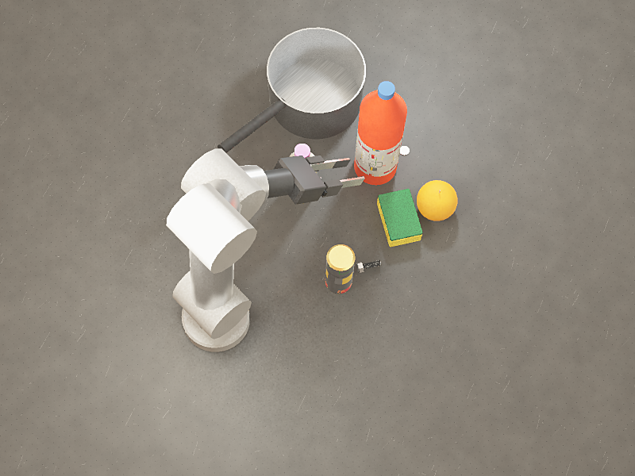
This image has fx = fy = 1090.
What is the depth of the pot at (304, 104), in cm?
235.0
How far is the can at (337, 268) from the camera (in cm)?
201.9
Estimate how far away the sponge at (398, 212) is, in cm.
218.0
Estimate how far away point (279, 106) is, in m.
2.150
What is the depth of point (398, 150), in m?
2.118
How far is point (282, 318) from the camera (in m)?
2.102
